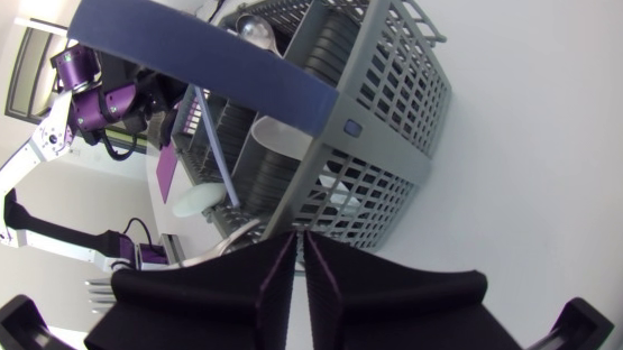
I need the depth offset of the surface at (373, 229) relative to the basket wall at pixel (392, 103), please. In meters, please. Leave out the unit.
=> 0.043
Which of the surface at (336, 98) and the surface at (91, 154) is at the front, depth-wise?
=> surface at (336, 98)
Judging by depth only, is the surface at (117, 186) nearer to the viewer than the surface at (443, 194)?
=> Nope.
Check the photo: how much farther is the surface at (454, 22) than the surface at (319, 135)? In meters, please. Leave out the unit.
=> 0.076
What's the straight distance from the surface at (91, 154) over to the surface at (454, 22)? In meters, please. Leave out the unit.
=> 3.051
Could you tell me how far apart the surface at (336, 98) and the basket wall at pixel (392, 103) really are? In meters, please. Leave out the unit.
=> 0.041
